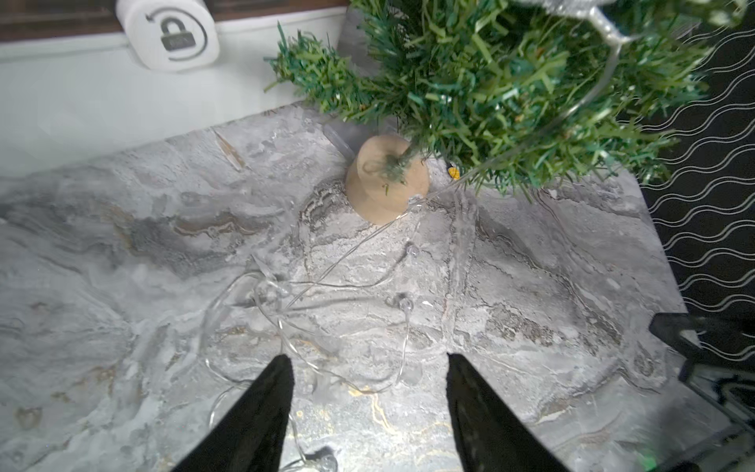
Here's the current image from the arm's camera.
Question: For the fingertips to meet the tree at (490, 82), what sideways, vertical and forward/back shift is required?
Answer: The tree at (490, 82) is 5.4 centimetres to the right, 8.7 centimetres up and 7.1 centimetres forward.

